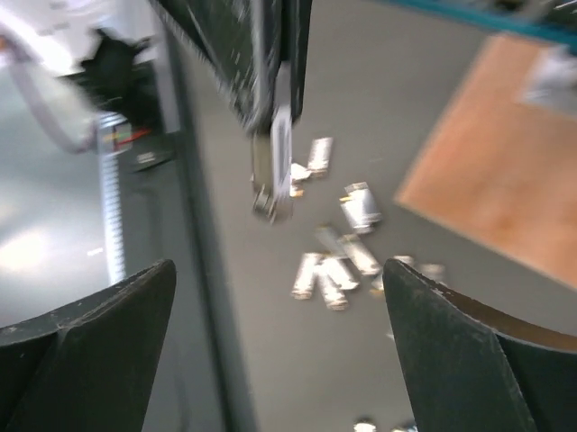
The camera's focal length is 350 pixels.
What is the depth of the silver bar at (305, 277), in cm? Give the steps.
True size ≈ 5.7 cm
Opposite edges: (300, 299), (312, 253)
Apparent size = √((312 - 300)² + (299 - 253)²) = 48 px
Distance = focal length · true size / apparent size = 350 · 5.7 / 48 = 41.6 cm
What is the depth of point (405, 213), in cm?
41.7
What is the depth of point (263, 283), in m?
0.443
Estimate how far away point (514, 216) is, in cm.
37.6
